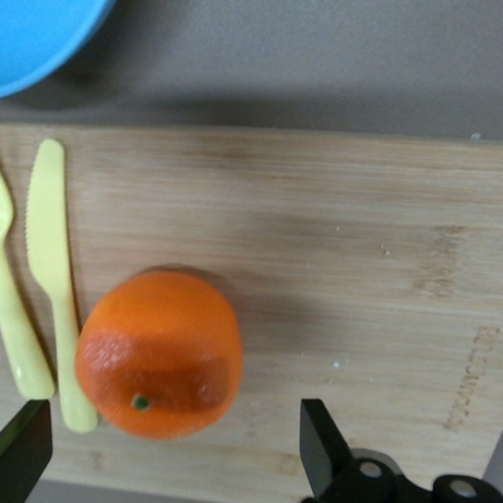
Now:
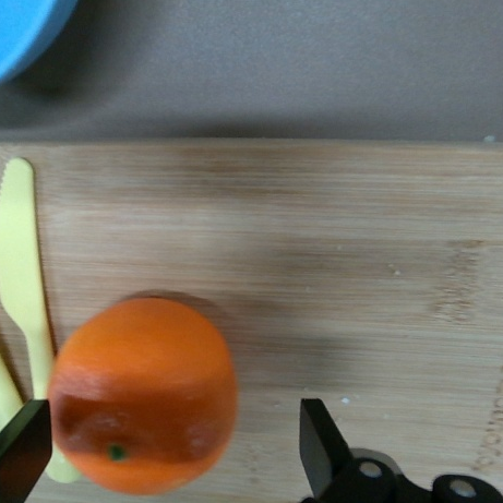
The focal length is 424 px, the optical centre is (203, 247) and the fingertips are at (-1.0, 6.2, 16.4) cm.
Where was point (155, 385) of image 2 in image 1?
[174, 347]
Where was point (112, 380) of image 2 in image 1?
[138, 342]
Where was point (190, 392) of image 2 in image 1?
[203, 355]
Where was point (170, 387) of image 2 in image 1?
[187, 350]
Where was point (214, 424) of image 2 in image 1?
[223, 381]
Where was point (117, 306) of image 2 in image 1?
[139, 277]
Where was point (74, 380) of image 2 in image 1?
[103, 341]
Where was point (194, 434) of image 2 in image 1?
[205, 391]
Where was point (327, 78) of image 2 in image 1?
[334, 75]
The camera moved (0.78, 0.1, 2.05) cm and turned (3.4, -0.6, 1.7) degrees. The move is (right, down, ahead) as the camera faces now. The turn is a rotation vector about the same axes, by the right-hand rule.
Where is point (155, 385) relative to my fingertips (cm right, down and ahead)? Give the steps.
Same point in image 1: (174, 347)
Lens distortion: small
Corrected for the turn = (174, 347) rotated by (-3.4, 0.6, -1.7) degrees = (181, 375)
Shift in x = 181 - 155 = 26 px
Pixels from centre = 181 - 203 = -22 px
Depth = (focal length * move right - pixels from centre * move ahead) / shift = (424 * 0.78 - (-22) * 2.05) / 26 = (330.72 - (-45.1)) / 26 = 375.82 / 26 = 14.5 cm
Right of the camera = (x - centre x) * depth / focal length = (155 - 203) * 14.5 / 424 = -1.6 cm
Down from the camera = (y - centre y) * depth / focal length = (385 - 247) * 14.5 / 424 = 4.7 cm
Offset = (right, down, depth) - fingertips = (-1.6, 4.7, 14.5) - (-1.0, 6.2, 16.4) = (-0.6, -1.5, -1.9) cm
Between the fingers? maybe
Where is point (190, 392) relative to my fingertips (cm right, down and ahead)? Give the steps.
Same point in image 1: (203, 355)
Lens distortion: small
Corrected for the turn = (203, 355) rotated by (-3.4, 0.6, -1.7) degrees = (211, 382)
Shift in x = 211 - 190 = 21 px
Pixels from centre = 211 - 203 = 8 px
Depth = (focal length * move right - pixels from centre * move ahead) / shift = (424 * 0.78 - 8 * 2.05) / 21 = (330.72 - 16.4) / 21 = 314.32 / 21 = 15.0 cm
Right of the camera = (x - centre x) * depth / focal length = (190 - 203) * 15.0 / 424 = -0.5 cm
Down from the camera = (y - centre y) * depth / focal length = (392 - 247) * 15.0 / 424 = 5.1 cm
Offset = (right, down, depth) - fingertips = (-0.5, 5.1, 15.0) - (-1.0, 6.2, 16.4) = (0.5, -1.1, -1.4) cm
Between the fingers? maybe
